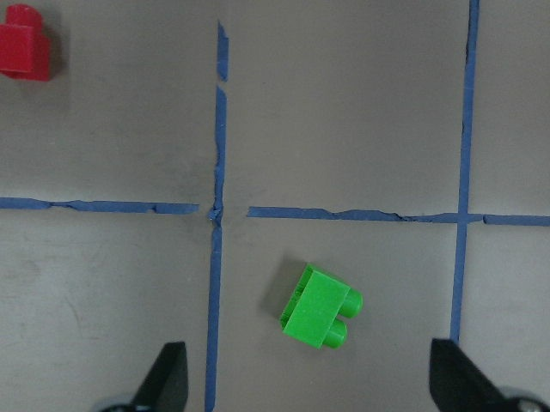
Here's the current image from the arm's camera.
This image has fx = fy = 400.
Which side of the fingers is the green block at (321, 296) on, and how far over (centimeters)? right: 2.7cm
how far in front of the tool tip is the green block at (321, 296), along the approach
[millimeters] ~187mm
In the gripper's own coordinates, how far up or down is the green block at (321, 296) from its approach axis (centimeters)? down: 4.3cm
